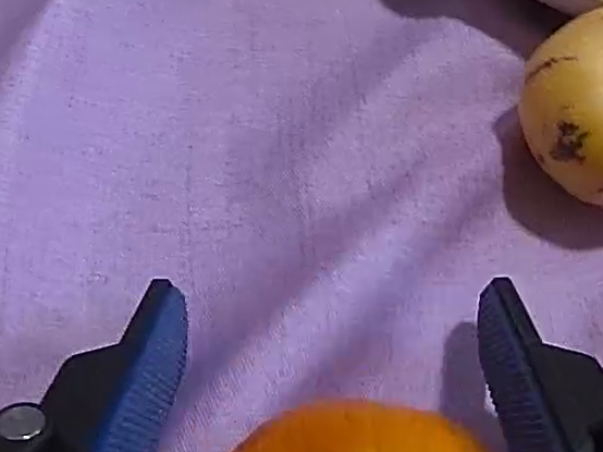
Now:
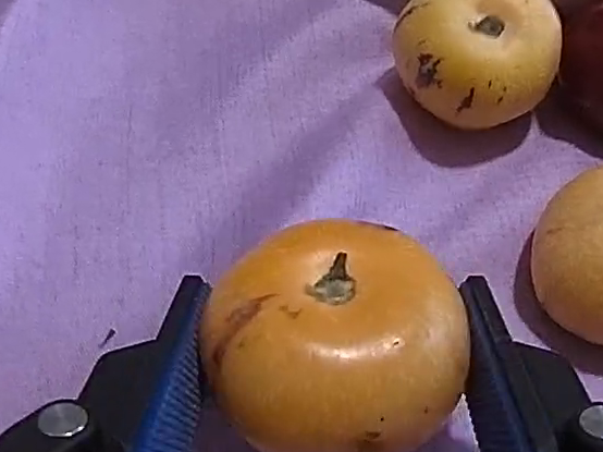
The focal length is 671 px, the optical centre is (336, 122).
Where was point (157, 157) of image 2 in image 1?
[227, 224]
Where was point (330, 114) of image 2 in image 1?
[437, 173]
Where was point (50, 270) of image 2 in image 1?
hidden
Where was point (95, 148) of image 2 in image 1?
[149, 207]
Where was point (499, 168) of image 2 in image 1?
out of view
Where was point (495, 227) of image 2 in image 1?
out of view
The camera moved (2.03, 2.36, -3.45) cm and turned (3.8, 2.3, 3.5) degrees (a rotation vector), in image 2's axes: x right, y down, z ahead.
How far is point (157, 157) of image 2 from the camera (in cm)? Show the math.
Match in image 1: (227, 224)
Lens distortion: small
Corrected for the turn = (227, 224) rotated by (-3.8, -2.3, -3.5) degrees = (206, 278)
Parallax in y = 278 - 157 = 121 px
Pixels from centre = 278 - 122 = 156 px
Depth = (focal length * move down - pixels from centre * move ahead) / parallax = (671 * 2.36 - 156 * (-3.45)) / 121 = (1583.56 - (-538.2)) / 121 = 2121.76 / 121 = 17.5 cm
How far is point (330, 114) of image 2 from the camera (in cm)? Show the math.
Match in image 1: (437, 173)
Lens distortion: small
Corrected for the turn = (437, 173) rotated by (-3.8, -2.3, -3.5) degrees = (415, 212)
Parallax in y = 212 - 114 = 98 px
Pixels from centre = 212 - 122 = 90 px
Depth = (focal length * move down - pixels from centre * move ahead) / parallax = (671 * 2.36 - 90 * (-3.45)) / 98 = (1583.56 - (-310.5)) / 98 = 1894.06 / 98 = 19.3 cm
